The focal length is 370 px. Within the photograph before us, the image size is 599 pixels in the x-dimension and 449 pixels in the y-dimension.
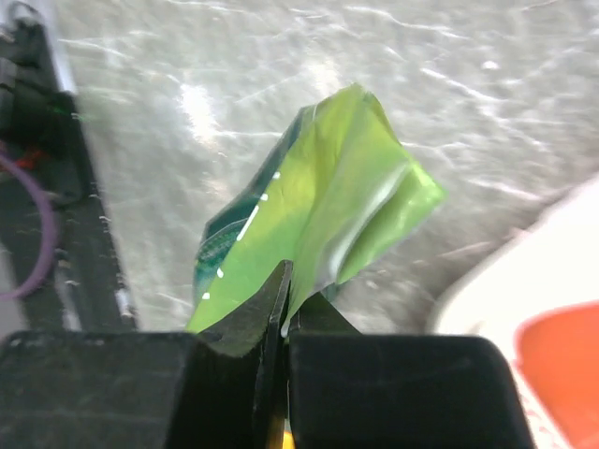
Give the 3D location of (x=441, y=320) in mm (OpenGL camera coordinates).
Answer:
(101, -74, -276)

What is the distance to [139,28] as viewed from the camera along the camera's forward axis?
1.276 feet

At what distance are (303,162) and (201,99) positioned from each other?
0.885 feet

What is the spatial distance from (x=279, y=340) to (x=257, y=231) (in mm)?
99

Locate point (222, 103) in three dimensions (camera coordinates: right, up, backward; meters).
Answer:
(-0.089, 0.126, -0.388)

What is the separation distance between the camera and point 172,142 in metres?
0.391

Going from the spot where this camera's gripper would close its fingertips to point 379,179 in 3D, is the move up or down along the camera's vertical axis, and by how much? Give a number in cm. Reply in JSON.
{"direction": "up", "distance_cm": 3.0}

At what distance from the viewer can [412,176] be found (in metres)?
0.098

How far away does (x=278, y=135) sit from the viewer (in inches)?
15.23

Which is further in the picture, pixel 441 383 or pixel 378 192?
pixel 378 192

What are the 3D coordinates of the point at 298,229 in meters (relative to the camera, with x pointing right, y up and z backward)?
(-0.004, -0.003, -0.162)

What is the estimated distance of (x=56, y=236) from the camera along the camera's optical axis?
39.4 centimetres

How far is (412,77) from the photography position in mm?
380

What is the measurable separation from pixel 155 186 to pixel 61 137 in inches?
4.40

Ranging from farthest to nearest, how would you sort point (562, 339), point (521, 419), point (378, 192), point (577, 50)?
point (577, 50) > point (562, 339) > point (378, 192) > point (521, 419)

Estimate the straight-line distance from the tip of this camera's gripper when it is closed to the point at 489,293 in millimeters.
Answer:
188

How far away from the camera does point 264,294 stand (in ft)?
0.341

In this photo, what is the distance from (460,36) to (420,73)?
2.23 inches

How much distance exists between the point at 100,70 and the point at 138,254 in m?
0.202

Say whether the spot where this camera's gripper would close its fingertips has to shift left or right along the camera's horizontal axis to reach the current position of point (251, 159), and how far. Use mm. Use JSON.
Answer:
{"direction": "left", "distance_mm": 53}

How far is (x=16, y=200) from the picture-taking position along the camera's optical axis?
0.392 meters

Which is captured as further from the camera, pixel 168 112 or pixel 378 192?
pixel 168 112

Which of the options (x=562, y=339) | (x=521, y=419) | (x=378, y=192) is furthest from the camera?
(x=562, y=339)

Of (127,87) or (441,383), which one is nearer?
(441,383)

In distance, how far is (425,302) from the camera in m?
0.385

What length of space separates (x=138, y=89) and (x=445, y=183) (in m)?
0.340

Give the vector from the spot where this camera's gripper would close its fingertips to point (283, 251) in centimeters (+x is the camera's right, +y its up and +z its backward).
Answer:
(-0.5, 0.6, -1.3)
